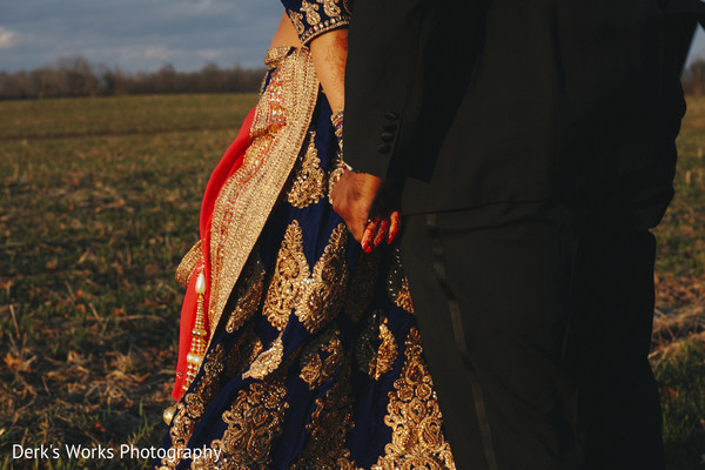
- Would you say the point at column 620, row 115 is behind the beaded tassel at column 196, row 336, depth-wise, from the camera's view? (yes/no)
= No.
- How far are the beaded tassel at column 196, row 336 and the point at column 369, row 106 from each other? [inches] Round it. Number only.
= 25
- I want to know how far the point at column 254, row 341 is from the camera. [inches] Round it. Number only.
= 68
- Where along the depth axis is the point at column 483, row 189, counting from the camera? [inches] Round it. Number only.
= 55
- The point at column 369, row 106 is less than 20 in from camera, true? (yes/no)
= No.
